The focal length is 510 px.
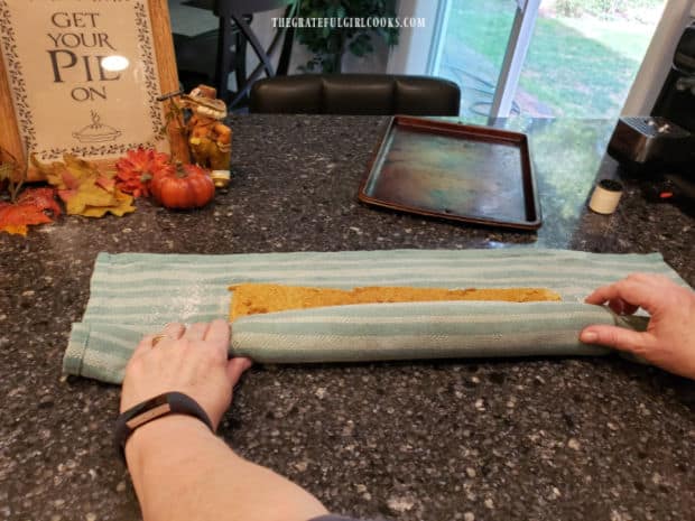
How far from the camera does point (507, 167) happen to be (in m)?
1.19

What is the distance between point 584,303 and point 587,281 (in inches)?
4.8

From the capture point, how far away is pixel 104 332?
64 cm

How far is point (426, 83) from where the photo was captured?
5.49 feet

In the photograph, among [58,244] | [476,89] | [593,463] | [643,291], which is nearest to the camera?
[593,463]

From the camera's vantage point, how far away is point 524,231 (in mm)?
976

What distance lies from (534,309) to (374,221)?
0.38 m

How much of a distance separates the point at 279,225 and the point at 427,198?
12.5 inches

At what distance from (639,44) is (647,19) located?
191 millimetres

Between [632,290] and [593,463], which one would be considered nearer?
[593,463]

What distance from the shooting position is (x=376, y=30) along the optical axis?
3.07m

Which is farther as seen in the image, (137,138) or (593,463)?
(137,138)

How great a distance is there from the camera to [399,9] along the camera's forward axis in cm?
305

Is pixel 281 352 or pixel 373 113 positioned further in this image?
pixel 373 113

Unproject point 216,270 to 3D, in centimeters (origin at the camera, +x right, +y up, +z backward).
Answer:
(-20, -2, -79)

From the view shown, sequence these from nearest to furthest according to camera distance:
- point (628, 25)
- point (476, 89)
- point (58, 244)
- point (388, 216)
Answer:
point (58, 244) → point (388, 216) → point (628, 25) → point (476, 89)

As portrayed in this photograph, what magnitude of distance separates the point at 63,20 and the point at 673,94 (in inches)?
55.2

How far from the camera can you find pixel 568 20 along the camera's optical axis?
279 centimetres

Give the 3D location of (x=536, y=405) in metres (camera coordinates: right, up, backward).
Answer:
(0.24, -0.18, -0.64)

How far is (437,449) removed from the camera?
0.57 metres

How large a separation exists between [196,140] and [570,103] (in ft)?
9.57

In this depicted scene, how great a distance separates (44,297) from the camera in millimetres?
735

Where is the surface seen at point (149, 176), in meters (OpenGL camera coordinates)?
(-0.37, 0.16, -0.95)
